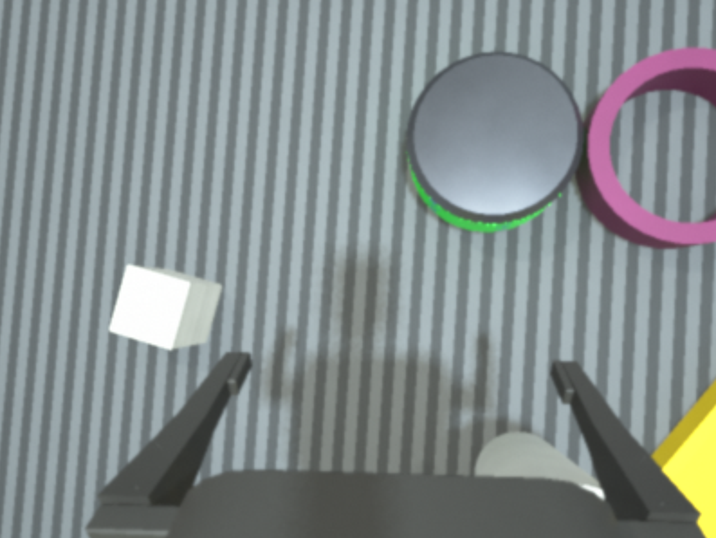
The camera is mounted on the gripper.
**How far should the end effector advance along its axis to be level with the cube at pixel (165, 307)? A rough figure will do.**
It's 8 centimetres.

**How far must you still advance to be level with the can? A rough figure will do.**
About 11 centimetres.

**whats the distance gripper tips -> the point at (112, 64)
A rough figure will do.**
It's 27 centimetres.

